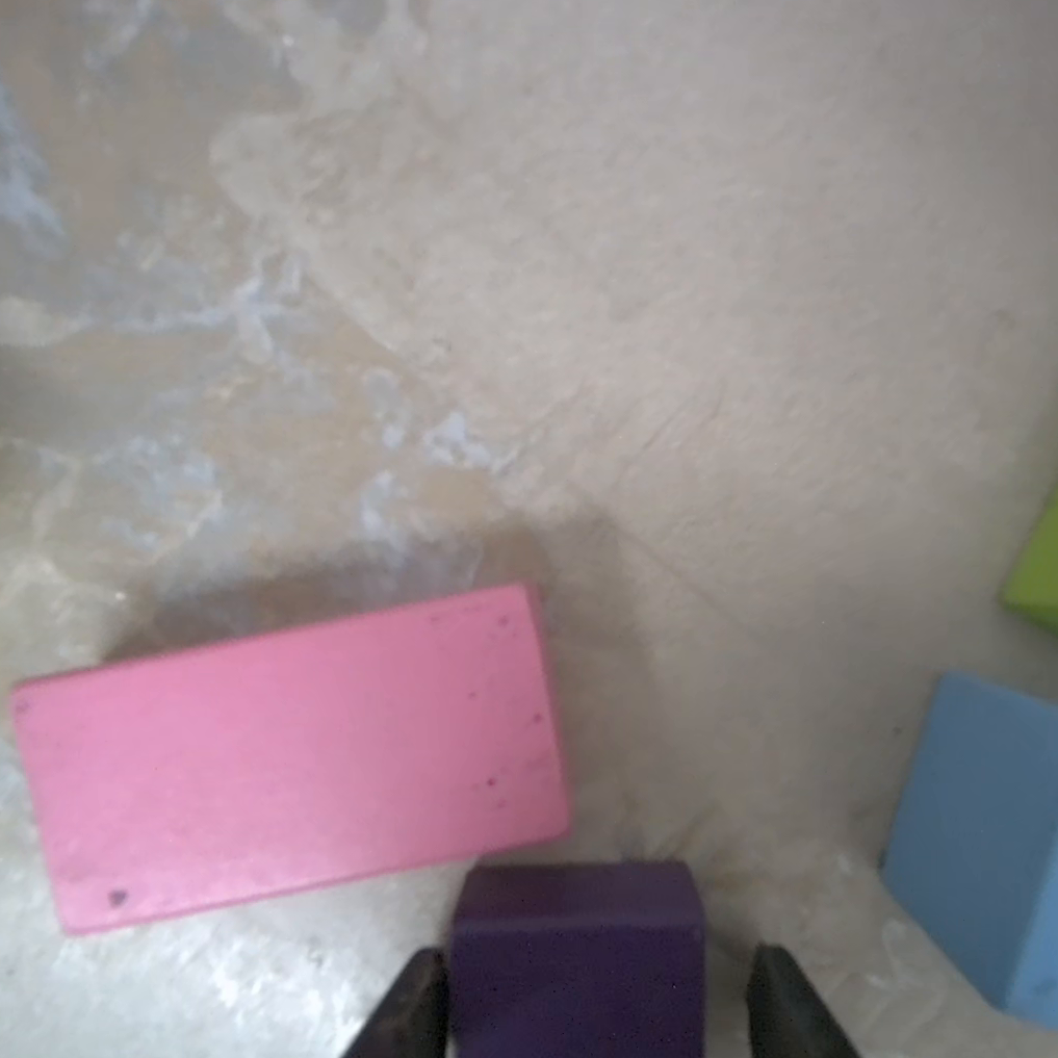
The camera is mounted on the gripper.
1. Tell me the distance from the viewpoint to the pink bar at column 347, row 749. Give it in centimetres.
~8.2 cm
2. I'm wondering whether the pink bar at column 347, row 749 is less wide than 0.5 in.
no
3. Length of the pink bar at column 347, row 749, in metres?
~0.061 m
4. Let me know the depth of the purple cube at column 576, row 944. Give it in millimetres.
~84 mm
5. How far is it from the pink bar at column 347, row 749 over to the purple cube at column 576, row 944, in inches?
~1.4 in
